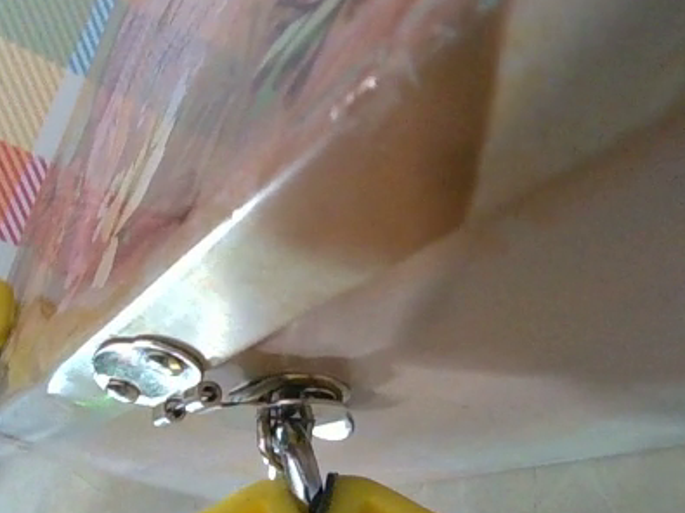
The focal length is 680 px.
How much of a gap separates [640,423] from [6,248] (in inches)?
25.23

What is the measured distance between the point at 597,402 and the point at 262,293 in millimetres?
49

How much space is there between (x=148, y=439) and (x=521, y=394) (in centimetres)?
7.9

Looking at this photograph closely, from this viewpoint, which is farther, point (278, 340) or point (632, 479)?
point (632, 479)

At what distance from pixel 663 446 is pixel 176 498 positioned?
193 mm

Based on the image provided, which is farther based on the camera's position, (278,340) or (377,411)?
(377,411)

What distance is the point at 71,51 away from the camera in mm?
639

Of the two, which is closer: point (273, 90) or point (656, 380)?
point (273, 90)

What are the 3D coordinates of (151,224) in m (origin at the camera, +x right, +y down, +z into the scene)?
(-0.022, -0.004, 0.078)

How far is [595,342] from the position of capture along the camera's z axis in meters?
0.074

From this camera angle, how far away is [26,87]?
62.2cm

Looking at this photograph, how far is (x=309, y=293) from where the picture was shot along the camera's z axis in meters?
0.068

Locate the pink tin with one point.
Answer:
(330, 35)

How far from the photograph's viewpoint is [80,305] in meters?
0.097

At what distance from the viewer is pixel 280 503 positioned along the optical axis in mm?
82

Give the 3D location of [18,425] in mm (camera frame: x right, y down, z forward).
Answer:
(-68, 35, 138)

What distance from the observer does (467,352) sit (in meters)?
0.080

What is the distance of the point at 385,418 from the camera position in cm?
10.5
